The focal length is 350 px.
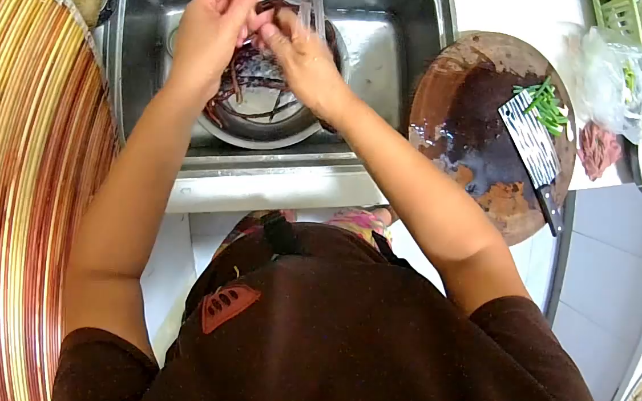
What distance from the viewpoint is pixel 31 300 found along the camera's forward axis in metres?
0.31

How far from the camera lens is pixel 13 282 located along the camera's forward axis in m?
0.28

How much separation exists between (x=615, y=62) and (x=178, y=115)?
62.5 centimetres

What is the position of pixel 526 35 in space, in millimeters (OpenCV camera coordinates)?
(464, -354, 617)

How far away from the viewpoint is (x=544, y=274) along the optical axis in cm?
155.4

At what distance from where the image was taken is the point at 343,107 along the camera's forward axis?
347 mm

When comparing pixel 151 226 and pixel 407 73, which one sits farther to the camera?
pixel 407 73

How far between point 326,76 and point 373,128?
0.07 metres

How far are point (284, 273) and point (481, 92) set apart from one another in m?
0.43

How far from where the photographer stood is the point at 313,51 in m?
0.33

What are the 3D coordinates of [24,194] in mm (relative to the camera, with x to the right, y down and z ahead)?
(-338, 0, 295)

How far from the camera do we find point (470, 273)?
1.086 feet

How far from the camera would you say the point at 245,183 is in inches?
21.90

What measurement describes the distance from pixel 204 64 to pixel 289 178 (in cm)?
29.9

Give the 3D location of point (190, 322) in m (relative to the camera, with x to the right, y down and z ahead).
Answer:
(-0.126, 0.121, 0.313)

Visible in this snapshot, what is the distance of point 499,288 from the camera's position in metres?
0.32

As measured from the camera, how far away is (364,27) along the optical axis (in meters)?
0.70

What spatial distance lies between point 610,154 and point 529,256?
3.644ft

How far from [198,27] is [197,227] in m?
1.28

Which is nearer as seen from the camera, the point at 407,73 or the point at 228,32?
the point at 228,32
